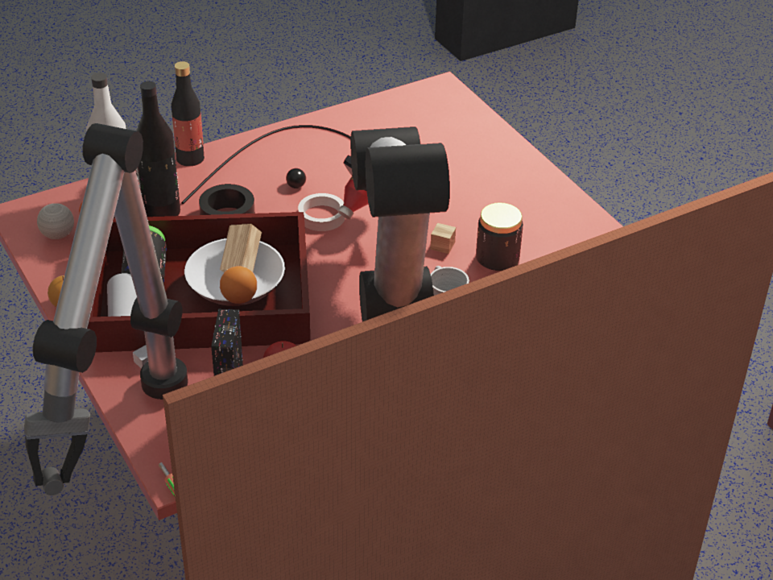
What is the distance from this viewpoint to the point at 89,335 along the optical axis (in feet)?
6.40

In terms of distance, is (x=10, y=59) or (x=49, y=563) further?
(x=10, y=59)

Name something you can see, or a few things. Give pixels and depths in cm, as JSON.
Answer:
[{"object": "ball", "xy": [55, 221], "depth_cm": 270.5}]

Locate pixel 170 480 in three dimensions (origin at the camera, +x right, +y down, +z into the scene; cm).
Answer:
(-35.3, 31.0, 225.4)

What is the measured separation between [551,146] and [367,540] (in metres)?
2.49

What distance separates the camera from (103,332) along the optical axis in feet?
8.13

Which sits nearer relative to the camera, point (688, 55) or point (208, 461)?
point (208, 461)

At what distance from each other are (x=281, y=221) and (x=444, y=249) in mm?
327

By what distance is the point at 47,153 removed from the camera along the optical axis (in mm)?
4479

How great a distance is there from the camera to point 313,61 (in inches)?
194.30

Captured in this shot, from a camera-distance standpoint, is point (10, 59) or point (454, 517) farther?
point (10, 59)

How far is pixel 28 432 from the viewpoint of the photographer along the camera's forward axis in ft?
6.54

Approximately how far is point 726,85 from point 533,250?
2379 millimetres

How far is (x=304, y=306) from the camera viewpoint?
2500 mm

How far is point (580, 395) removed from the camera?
2.38 m

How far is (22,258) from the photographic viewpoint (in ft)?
8.88

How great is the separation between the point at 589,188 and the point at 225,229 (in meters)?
1.94

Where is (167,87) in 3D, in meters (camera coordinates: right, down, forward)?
(-0.760, -0.702, 4.790)
